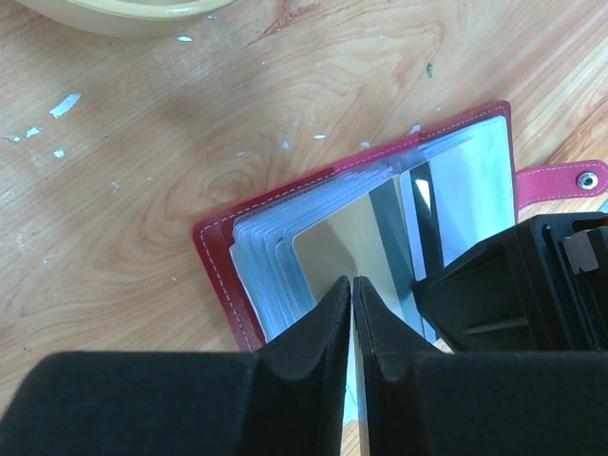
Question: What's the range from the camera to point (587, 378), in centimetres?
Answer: 3.1

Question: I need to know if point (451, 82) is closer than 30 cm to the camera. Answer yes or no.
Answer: yes

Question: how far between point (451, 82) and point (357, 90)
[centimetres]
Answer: 5.0

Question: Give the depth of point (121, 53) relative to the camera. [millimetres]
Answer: 122

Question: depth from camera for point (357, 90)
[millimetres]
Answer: 158

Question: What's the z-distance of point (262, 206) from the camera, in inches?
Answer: 5.8

